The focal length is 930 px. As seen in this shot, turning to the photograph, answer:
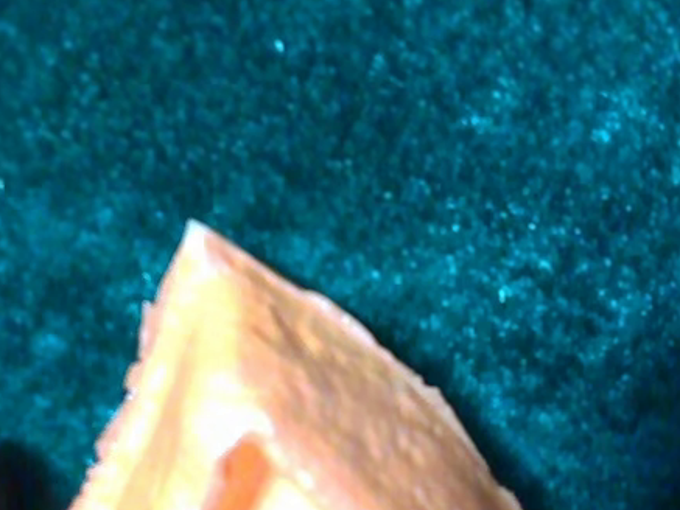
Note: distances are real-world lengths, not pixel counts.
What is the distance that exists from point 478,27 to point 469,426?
0.163ft

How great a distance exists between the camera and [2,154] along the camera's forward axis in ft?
0.353

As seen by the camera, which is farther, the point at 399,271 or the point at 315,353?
the point at 399,271

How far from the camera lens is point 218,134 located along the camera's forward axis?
109 millimetres

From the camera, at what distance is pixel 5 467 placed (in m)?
0.118

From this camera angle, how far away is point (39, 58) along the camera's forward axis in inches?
4.14

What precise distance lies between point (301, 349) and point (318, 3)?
40 millimetres

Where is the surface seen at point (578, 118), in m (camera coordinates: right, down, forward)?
(0.028, -0.016, 0.111)

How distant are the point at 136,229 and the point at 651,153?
6.2cm

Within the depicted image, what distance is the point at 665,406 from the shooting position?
0.122m

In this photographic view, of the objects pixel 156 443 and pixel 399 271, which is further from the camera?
pixel 399 271

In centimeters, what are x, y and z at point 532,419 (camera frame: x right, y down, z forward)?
(2.5, 2.1, 12.1)

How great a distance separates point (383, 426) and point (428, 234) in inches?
1.17

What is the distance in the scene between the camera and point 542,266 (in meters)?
0.116

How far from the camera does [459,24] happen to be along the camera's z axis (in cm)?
10.7

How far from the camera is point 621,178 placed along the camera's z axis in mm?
113

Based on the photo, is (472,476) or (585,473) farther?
(585,473)

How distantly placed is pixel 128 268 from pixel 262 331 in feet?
0.099

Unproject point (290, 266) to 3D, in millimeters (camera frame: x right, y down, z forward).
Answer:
(-6, 1, 113)

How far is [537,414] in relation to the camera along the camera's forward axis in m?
0.121
